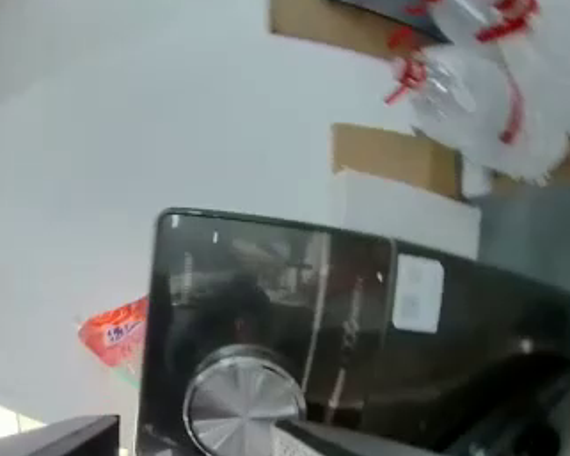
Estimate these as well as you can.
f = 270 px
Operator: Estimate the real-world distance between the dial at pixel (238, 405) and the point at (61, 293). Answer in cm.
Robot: 100.3 cm.
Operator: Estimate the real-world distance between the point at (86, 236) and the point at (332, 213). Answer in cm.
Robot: 87.4 cm.
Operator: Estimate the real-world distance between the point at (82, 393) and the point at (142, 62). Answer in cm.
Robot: 132.0 cm.
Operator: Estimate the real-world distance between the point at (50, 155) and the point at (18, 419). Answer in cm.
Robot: 163.6 cm.
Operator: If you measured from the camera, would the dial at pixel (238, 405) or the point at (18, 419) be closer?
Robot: The dial at pixel (238, 405).
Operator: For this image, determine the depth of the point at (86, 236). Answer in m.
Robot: 0.777 m.
